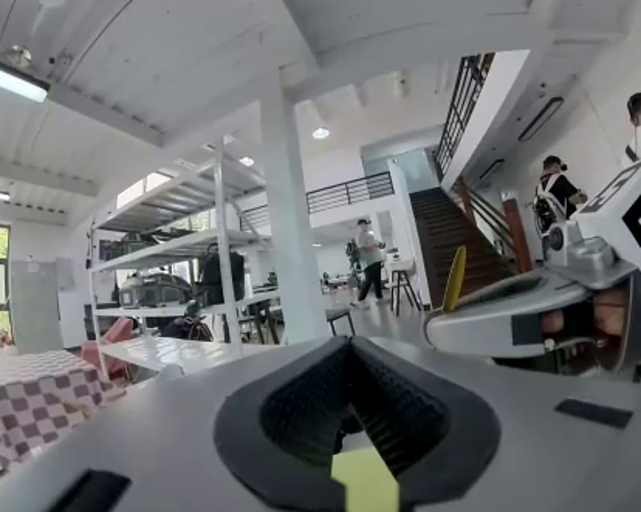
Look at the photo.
I want to know how far point (561, 130) is from the camera. [m] Round it. Return JSON. Answer: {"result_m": 2.2}
Which has the lower depth value, point (307, 149) or point (349, 36)? Return JSON. Answer: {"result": "point (349, 36)"}
Report the depth value at point (220, 268). [m] Round it. Return JSON. Answer: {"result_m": 1.2}
Determine whether point (313, 59) is positioned at a distance of less than 3 meters from the camera. Return JSON. Answer: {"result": true}
